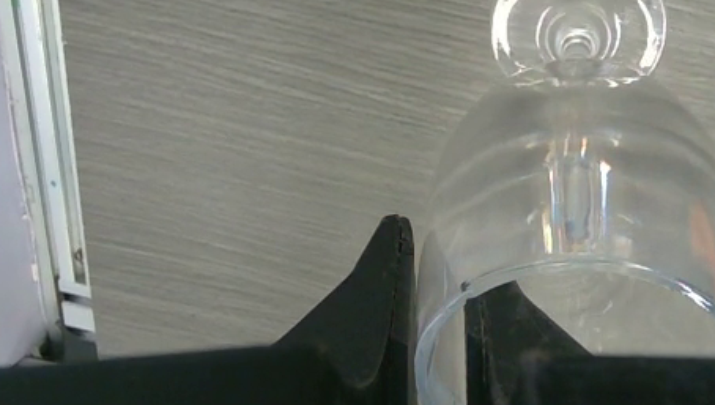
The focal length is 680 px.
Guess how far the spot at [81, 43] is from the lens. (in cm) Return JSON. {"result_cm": 35.9}
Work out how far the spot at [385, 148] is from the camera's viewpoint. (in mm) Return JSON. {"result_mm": 341}
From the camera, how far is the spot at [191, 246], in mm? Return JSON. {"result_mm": 408}
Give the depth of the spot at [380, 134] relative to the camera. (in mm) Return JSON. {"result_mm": 337}
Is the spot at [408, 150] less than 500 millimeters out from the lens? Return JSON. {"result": true}
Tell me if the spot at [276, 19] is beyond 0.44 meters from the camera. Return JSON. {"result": false}
